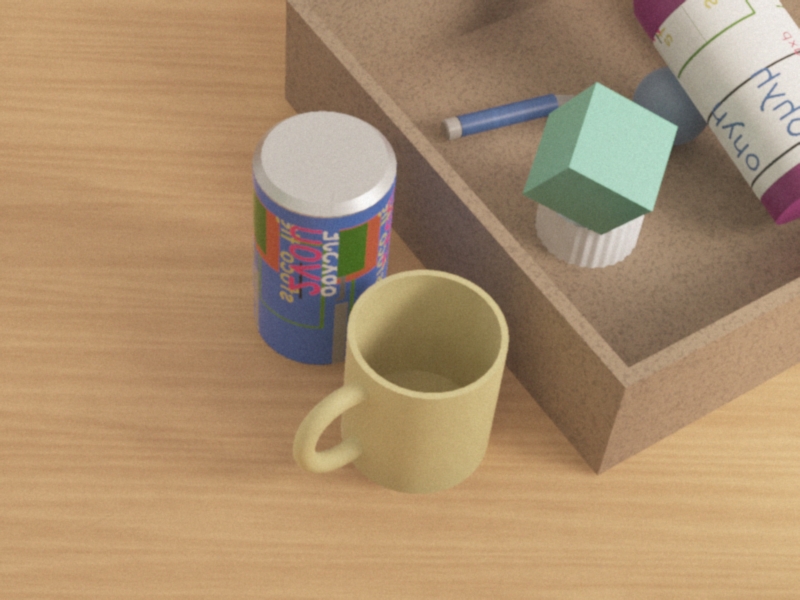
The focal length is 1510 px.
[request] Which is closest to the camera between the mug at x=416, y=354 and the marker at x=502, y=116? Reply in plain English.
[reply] Between the mug at x=416, y=354 and the marker at x=502, y=116, the one that comes first in depth is the mug.
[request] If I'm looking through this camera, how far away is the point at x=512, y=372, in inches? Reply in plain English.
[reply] The depth of the point at x=512, y=372 is 30.4 in.
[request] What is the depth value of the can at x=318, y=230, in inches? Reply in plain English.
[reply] The can at x=318, y=230 lies at roughly 26.8 in from the camera.
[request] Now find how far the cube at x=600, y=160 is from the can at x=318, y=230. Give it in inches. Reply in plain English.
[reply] distance from the can at x=318, y=230 to the cube at x=600, y=160 is roughly 6.0 in
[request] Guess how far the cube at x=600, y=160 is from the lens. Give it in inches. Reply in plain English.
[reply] The cube at x=600, y=160 appears at a camera distance of 29.2 in.
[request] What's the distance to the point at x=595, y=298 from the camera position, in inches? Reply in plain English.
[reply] From the viewpoint of this photo, the point at x=595, y=298 is 31.6 in away.
